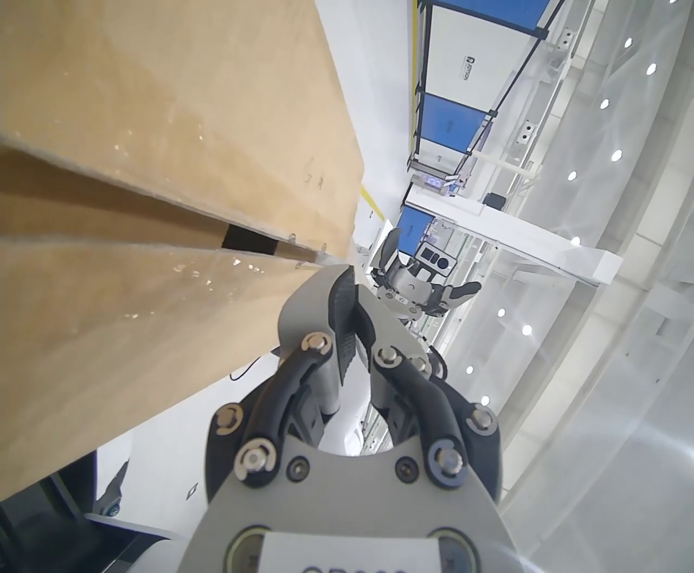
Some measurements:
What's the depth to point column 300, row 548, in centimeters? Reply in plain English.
The estimated depth of point column 300, row 548 from the camera is 4.6 centimeters.
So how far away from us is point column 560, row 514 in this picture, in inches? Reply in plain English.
From the lens, point column 560, row 514 is about 157.7 inches away.
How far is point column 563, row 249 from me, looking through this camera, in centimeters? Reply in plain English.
Point column 563, row 249 is at a depth of 471.8 centimeters.
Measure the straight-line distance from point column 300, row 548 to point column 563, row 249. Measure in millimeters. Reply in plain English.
A straight line from point column 300, row 548 to point column 563, row 249 would be 6178 millimeters long.
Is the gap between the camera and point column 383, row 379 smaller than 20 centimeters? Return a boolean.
true
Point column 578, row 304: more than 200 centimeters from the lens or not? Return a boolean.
true
